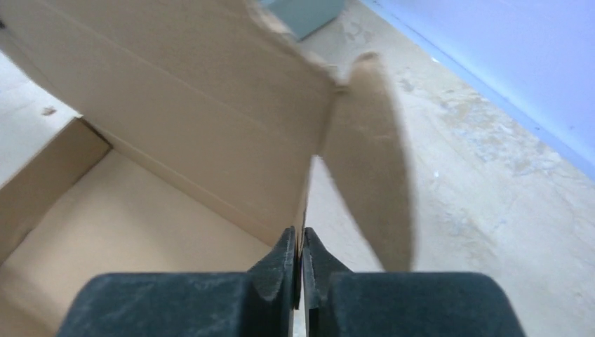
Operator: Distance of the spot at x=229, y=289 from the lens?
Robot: Approx. 35 mm.
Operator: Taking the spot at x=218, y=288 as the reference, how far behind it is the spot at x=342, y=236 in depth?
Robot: Approx. 307 mm.
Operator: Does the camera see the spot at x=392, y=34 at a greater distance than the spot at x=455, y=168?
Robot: Yes.
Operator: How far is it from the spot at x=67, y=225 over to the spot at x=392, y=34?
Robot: Approx. 505 mm.
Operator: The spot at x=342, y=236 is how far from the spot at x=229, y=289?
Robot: Approx. 317 mm.
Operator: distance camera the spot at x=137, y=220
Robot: Approx. 346 mm.
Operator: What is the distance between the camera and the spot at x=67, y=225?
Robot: Approx. 340 mm.
